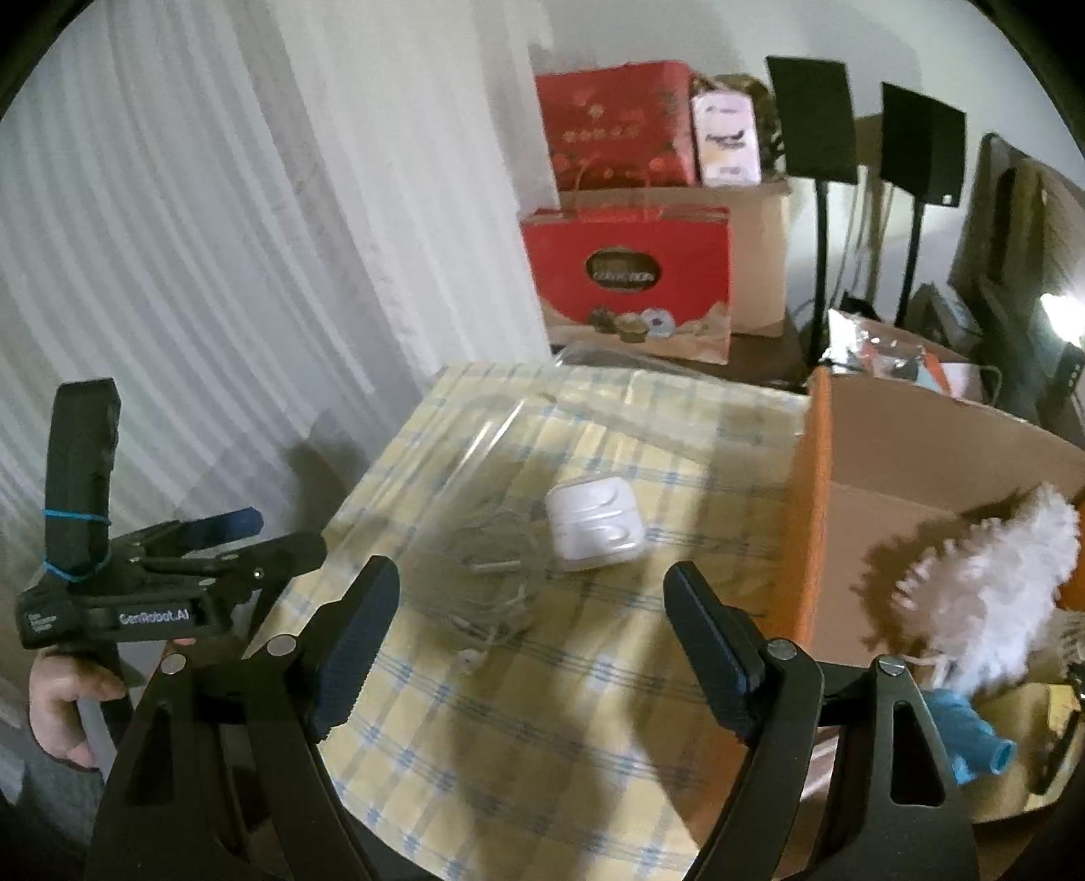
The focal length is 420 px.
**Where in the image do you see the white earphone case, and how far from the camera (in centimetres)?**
(x=595, y=522), 25.7 centimeters

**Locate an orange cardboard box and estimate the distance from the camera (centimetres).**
(x=810, y=502), 15.3 centimeters

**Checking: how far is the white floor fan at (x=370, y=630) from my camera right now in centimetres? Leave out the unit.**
not found

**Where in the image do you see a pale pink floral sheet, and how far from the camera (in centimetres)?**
not visible

